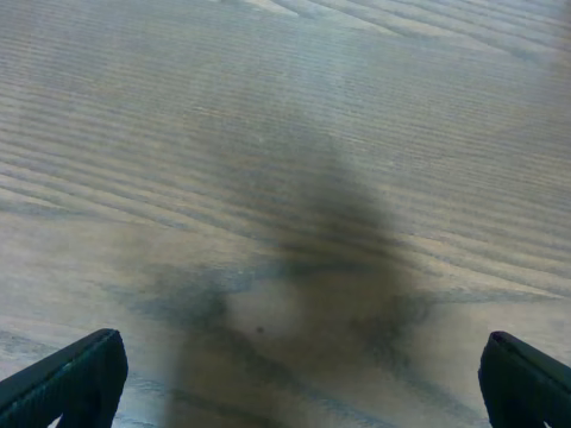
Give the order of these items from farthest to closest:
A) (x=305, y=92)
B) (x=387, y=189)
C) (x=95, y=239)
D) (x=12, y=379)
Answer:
(x=305, y=92) → (x=387, y=189) → (x=95, y=239) → (x=12, y=379)

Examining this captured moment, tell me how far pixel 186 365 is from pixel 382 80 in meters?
0.21

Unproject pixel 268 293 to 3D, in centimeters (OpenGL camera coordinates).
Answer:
(-0.8, -3.9, -19.3)

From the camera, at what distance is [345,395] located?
174 millimetres

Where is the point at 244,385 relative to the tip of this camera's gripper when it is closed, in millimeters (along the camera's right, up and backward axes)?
(-21, -44, -79)

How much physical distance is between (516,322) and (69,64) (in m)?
0.30

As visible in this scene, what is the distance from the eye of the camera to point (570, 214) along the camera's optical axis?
0.724 ft

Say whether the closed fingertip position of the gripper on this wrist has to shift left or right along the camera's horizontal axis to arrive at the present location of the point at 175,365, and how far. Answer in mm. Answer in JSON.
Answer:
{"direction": "left", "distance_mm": 53}

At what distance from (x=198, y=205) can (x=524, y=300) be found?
18.1cm

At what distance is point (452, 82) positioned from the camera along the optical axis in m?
0.26

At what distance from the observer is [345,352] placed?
18.2 cm

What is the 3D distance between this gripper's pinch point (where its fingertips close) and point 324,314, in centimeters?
9.7

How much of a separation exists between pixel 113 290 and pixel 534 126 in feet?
0.89

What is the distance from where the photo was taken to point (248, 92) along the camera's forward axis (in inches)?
9.73

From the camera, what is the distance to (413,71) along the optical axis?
0.26m

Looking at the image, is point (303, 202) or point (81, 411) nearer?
point (81, 411)

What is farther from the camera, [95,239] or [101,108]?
[101,108]

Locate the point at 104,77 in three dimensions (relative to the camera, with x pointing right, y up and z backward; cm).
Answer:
(-11.4, 8.6, -24.6)

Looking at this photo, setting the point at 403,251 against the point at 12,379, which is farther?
the point at 403,251

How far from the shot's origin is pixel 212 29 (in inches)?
10.61

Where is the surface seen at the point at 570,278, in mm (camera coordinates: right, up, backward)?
(156, -35, -203)

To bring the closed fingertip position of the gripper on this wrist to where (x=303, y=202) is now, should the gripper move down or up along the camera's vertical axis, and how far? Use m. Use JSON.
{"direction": "up", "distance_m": 0.040}

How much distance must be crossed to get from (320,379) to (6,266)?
162 millimetres

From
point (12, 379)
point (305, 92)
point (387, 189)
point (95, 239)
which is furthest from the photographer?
point (305, 92)

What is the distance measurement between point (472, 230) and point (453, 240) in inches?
0.55

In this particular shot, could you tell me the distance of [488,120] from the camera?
24.8cm

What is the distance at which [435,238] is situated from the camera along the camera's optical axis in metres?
0.21
